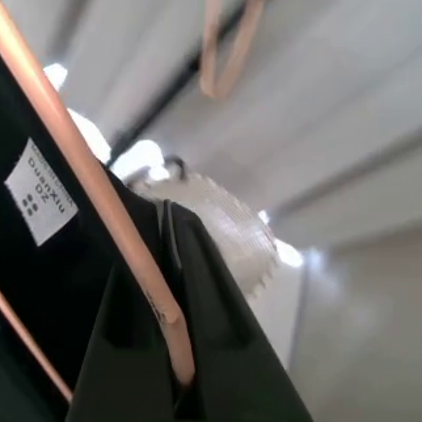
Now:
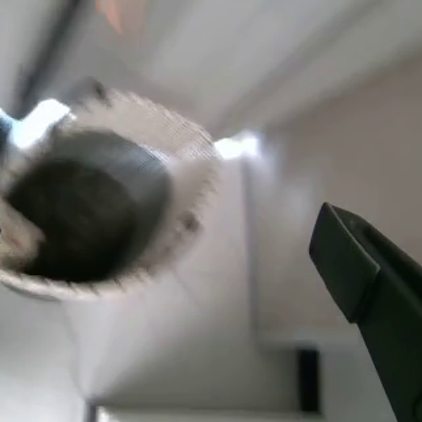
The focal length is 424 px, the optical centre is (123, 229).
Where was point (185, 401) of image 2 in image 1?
out of view
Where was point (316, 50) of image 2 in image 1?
[398, 177]
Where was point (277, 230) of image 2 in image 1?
[326, 349]
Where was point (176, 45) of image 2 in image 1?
[260, 143]
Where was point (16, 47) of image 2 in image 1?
[114, 116]
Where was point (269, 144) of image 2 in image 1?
[333, 264]
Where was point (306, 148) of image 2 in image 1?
[372, 273]
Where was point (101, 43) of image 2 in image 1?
[191, 128]
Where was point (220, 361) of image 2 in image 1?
out of view
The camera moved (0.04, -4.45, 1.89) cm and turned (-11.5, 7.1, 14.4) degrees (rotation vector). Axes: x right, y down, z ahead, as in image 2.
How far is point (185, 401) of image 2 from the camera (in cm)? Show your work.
Match in image 1: out of view, so can't triangulate
Depth ≈ 120.8 cm
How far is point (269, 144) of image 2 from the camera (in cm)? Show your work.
Match in image 1: (333, 264)
Lens distortion: small
Without the rotation = (333, 264) rotated by (11.5, -7.1, -14.4) degrees = (266, 135)
Disparity in y = 135 − 144 = -9 px, too small to triangulate
Depth ≈ 143.2 cm
